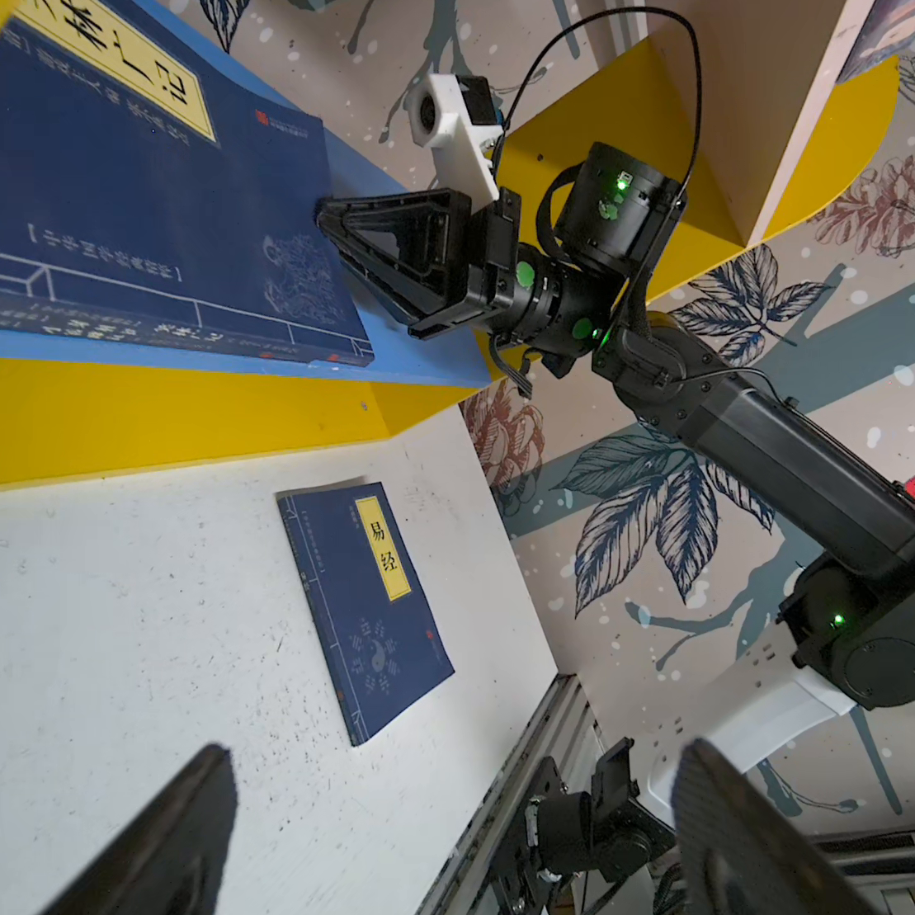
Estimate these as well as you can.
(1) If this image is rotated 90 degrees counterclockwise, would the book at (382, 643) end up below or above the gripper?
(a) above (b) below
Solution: b
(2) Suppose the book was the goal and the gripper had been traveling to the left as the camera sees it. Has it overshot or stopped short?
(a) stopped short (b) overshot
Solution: a
